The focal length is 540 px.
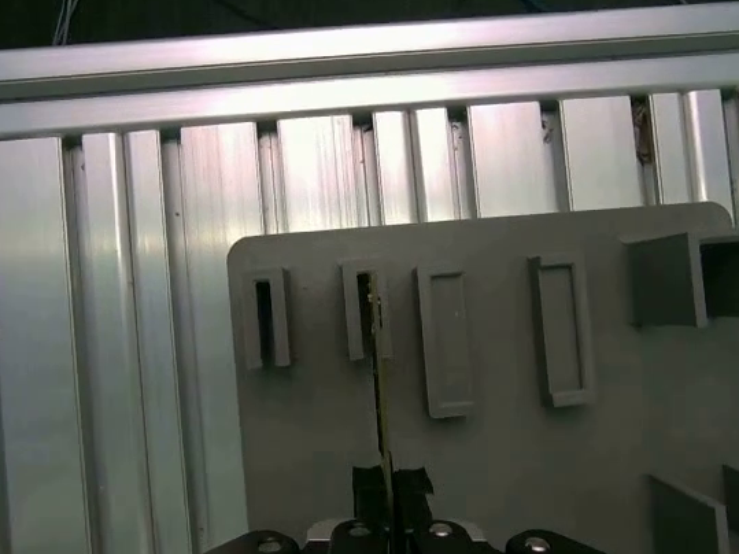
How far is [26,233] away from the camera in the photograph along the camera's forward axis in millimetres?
217

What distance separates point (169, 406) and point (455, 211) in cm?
14.2

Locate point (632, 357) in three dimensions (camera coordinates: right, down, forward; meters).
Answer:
(0.107, 0.033, 0.222)

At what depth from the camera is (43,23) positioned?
3.458 feet

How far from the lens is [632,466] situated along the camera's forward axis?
220 mm

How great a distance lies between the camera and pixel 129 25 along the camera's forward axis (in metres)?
1.06

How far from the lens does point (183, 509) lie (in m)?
0.22

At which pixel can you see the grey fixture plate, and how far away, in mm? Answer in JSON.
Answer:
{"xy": [492, 412], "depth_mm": 217}

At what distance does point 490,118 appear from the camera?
0.23 m

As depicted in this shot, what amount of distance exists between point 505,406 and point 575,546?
0.11 m

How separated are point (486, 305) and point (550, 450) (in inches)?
2.52

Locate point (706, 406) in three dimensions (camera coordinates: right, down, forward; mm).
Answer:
(138, 53, 223)

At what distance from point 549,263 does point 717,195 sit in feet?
0.29

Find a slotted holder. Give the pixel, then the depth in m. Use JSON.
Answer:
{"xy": [364, 313], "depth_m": 0.205}

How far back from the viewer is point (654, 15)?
9.30 inches

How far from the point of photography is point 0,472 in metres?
0.21
